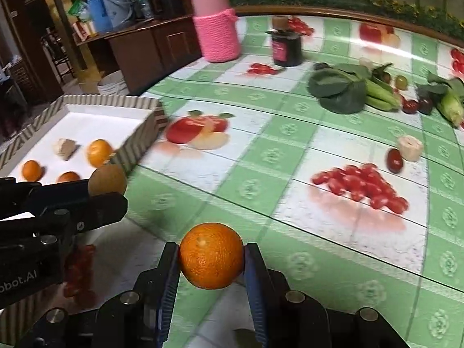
For someone standing across from the camera and looking straight back at it, is the small orange at column 210, row 249 to the left or right of the beige chunk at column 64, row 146? left
A graduated filter darkens the photo progressively toward its top edge. Which of the beige chunk or the small orange at column 210, row 249 gets darkened more? the beige chunk
After turning this image a quarter turn clockwise, is the beige chunk above or below the small orange at column 210, row 249? above
If the camera faces along -z, as in OpenGL, which would have the larger z coordinate, the round tan fruit at column 108, row 179 or the beige chunk? the round tan fruit
With focus locked on the small orange at column 210, row 249, does the beige chunk sit behind the focus or in front of the focus? behind the focus
Suppose a fan blew on the round tan fruit at column 108, row 179 from the side that faces the centre of the picture. Which way would it get pushed, right or left? left
